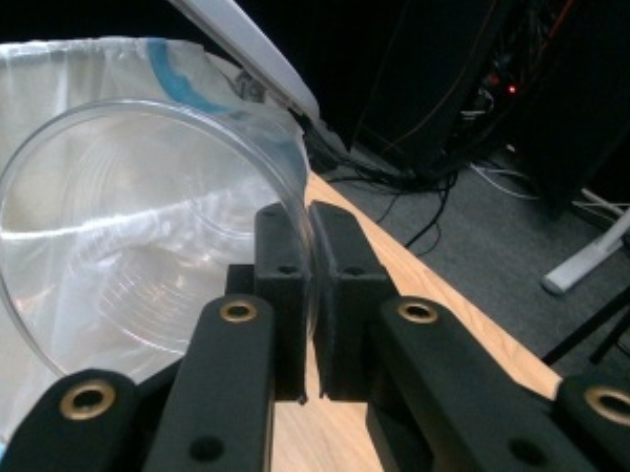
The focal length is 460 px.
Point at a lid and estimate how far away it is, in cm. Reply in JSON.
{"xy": [269, 70], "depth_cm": 17.6}
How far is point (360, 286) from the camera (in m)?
0.078
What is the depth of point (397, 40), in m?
1.486
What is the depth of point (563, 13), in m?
1.719
